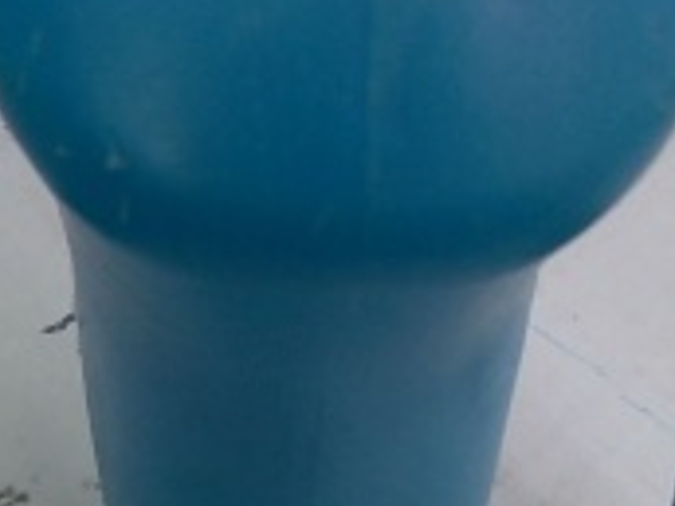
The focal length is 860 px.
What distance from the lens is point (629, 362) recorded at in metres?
0.228

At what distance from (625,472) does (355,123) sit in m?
0.181

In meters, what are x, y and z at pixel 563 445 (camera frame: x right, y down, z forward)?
(0.052, 0.045, 0.208)

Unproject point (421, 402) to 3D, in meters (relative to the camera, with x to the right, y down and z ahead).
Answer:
(0.006, 0.011, 0.064)

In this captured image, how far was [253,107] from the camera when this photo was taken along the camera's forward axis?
4.3 centimetres

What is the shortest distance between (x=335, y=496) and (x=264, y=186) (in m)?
0.034

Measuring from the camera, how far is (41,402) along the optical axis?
0.202 metres

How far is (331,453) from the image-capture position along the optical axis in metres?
0.064

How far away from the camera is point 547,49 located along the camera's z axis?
0.148 ft

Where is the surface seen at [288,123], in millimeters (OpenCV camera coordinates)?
(-3, -6, 43)

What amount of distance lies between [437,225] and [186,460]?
3.2 cm

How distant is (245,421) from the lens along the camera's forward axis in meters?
0.061

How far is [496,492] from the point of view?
19.7 cm

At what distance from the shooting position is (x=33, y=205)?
0.254m

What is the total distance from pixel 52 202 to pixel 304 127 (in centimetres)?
22.9

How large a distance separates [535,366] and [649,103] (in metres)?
0.183

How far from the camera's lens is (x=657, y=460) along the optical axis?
0.678 feet
